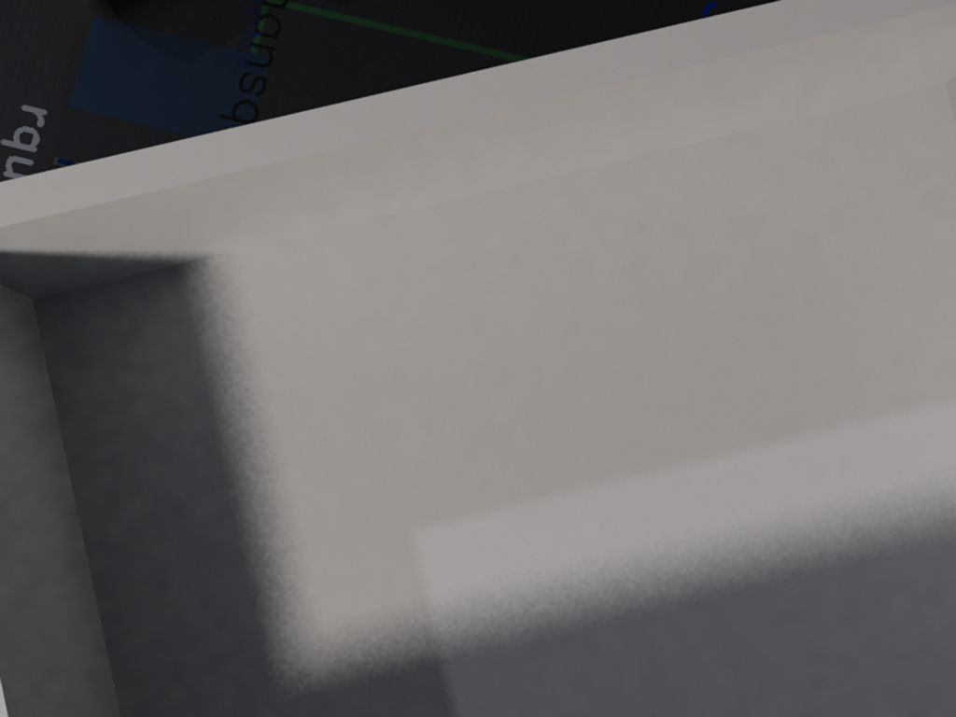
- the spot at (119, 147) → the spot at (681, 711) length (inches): 7
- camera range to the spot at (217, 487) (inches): 12
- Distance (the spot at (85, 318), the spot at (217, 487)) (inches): 2
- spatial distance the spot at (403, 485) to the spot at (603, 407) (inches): 2
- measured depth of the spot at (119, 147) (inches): 12
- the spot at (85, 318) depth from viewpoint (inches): 12
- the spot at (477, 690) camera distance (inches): 12
